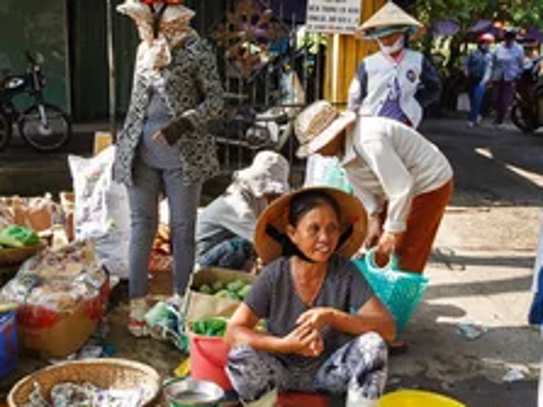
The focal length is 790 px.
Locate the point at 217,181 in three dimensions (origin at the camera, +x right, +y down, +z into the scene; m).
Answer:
(-0.60, -0.23, 8.54)

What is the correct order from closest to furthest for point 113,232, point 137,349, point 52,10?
point 137,349 → point 113,232 → point 52,10

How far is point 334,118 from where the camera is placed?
15.5 ft

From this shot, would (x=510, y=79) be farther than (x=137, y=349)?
Yes

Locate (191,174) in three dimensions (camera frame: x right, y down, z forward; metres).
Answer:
(-0.50, -0.17, 4.83)

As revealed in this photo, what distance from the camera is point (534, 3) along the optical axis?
2643 cm

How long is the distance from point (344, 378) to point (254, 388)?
397 millimetres

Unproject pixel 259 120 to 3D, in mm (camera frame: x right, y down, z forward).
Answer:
(-174, -907, 8999)

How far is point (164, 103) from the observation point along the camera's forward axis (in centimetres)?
478

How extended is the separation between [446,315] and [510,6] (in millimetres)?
22068

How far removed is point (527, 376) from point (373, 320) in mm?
1751

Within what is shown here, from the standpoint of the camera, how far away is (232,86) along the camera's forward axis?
1094cm

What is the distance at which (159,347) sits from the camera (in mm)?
4803

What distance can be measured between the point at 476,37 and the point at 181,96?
16.1 m

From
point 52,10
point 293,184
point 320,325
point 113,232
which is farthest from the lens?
point 52,10

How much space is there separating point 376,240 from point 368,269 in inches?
13.3

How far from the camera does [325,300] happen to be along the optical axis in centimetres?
355

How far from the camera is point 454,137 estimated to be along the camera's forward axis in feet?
49.1

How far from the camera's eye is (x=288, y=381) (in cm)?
362

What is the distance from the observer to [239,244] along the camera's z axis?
5419 mm

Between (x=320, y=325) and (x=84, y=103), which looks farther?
(x=84, y=103)

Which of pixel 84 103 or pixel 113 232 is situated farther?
pixel 84 103

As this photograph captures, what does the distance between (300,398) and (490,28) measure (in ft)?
56.5
